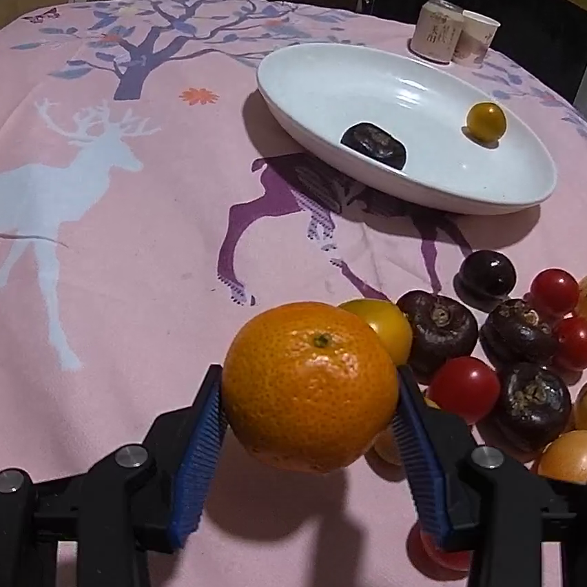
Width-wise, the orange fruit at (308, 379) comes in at 45 millimeters.
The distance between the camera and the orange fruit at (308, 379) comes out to 96 millimeters.
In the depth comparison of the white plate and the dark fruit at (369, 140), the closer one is the dark fruit.
